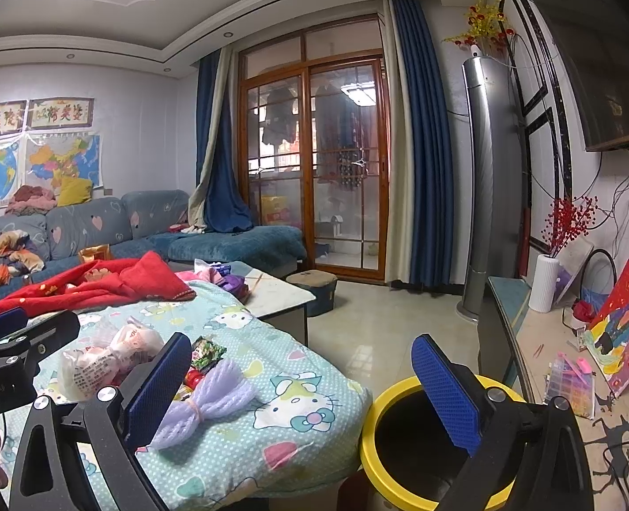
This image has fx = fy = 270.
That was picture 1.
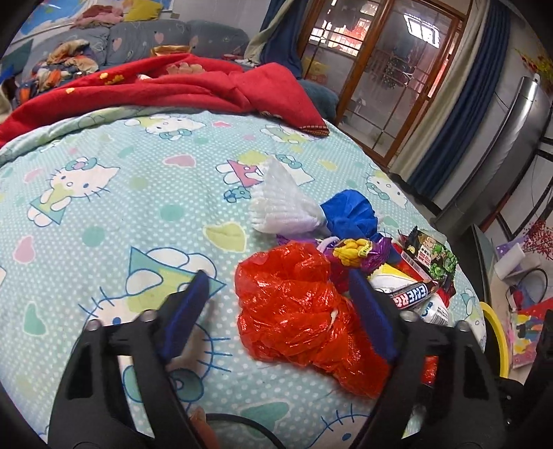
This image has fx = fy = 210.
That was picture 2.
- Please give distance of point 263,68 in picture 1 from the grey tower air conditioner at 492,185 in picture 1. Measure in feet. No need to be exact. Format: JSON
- {"value_ft": 9}
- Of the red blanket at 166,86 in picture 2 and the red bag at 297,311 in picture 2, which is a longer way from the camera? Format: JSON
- {"value": "red blanket"}
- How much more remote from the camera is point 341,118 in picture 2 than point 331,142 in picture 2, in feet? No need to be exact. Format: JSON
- {"value_ft": 6}
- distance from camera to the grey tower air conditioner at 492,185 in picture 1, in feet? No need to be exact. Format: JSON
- {"value_ft": 5}
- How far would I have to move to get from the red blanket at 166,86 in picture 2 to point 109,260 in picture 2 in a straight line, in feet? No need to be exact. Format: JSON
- {"value_ft": 1}
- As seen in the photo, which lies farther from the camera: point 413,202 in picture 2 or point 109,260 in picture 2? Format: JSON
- {"value": "point 413,202 in picture 2"}
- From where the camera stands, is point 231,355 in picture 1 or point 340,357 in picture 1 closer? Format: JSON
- {"value": "point 231,355 in picture 1"}
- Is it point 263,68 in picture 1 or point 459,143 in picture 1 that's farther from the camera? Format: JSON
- {"value": "point 263,68 in picture 1"}
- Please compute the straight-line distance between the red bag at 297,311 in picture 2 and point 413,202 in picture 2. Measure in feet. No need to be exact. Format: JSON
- {"value_ft": 7}
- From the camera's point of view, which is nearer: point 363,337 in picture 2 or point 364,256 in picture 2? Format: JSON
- {"value": "point 363,337 in picture 2"}
